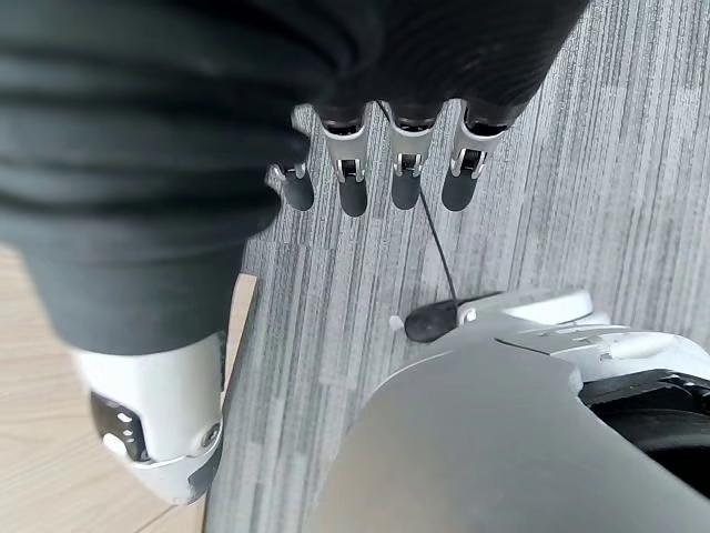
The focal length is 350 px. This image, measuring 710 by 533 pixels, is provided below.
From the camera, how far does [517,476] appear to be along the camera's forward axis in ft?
0.277

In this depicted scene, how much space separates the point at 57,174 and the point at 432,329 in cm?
59.3

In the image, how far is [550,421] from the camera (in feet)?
0.334

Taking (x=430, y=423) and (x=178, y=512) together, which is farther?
(x=178, y=512)

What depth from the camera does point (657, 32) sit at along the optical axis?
52.1 centimetres

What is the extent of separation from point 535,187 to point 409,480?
1.954 feet

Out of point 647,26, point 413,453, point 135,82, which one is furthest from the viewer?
point 647,26

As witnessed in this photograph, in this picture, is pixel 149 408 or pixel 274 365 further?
pixel 274 365

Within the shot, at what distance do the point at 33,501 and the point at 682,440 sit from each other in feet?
2.047

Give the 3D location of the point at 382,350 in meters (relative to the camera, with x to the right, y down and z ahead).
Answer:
(0.080, 0.119, 0.630)

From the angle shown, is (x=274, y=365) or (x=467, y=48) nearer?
(x=467, y=48)

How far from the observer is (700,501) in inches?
2.87

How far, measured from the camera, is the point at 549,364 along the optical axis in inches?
5.69

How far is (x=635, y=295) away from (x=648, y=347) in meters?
0.478

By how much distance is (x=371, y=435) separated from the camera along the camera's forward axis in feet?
0.420

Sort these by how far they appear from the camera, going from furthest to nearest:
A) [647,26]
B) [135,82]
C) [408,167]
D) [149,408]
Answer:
[647,26] → [408,167] → [149,408] → [135,82]

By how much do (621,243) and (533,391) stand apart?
56.9 centimetres

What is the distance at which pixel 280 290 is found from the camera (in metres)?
0.674

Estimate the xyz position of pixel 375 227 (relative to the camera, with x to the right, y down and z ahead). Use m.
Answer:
(0.068, -0.102, 0.630)

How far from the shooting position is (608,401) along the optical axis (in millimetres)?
141

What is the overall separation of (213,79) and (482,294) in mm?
603

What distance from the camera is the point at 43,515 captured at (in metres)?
0.440

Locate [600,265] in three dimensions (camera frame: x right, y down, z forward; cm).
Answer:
(40.9, -2.8, 54.9)
